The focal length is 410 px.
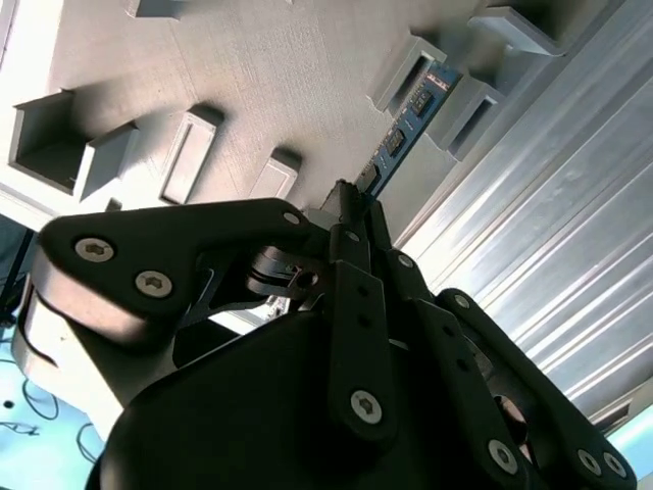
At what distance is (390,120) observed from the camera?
21.1 centimetres

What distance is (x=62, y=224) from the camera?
0.077m

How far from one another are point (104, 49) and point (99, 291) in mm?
179

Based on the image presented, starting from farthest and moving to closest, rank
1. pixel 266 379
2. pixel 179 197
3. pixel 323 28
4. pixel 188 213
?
pixel 179 197 > pixel 323 28 > pixel 188 213 > pixel 266 379

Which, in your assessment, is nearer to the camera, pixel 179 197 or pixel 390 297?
pixel 390 297

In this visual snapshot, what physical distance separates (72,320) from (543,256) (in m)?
0.259

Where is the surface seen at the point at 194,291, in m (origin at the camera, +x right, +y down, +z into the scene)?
(-0.027, 0.010, 0.083)

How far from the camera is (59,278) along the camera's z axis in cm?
7.0

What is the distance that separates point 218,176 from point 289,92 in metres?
0.062

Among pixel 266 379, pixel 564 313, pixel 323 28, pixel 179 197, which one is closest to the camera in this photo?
pixel 266 379

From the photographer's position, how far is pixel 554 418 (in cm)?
9.1

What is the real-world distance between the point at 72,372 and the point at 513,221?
0.236 m

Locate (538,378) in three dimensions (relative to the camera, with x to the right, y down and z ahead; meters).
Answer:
(0.055, 0.035, 0.104)

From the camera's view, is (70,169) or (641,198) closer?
(70,169)

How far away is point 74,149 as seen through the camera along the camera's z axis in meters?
0.215

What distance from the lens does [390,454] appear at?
6.8 cm

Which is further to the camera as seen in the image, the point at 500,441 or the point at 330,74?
the point at 330,74

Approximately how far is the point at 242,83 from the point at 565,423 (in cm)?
19.2

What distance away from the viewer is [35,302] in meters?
0.076

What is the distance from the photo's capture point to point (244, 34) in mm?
192

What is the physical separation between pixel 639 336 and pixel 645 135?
0.152 meters

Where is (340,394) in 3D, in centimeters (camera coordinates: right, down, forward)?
(0.2, 2.5, 6.7)

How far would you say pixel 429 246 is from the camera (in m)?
0.255
